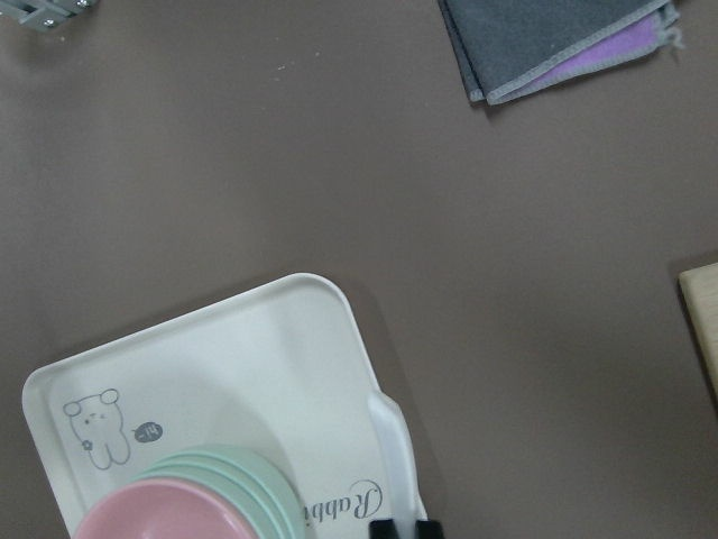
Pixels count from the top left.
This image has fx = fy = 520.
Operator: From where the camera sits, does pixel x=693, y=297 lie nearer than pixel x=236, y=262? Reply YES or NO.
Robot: YES
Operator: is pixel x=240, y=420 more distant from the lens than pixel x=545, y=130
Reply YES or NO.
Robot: YES
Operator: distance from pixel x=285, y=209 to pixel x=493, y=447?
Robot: roughly 21.9 centimetres
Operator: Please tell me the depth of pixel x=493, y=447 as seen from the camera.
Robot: roughly 35.1 centimetres
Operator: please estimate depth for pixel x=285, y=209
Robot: roughly 37.5 centimetres
